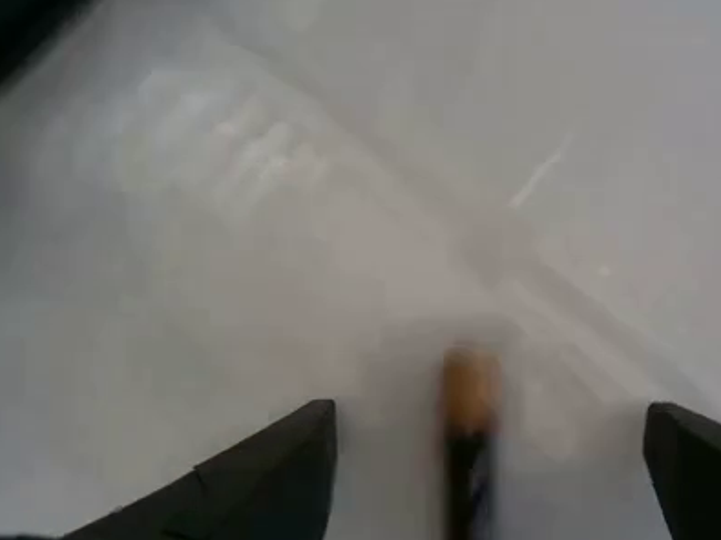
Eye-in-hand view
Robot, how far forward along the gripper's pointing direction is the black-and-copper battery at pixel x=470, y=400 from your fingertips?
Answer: Estimated 0.4 inches.
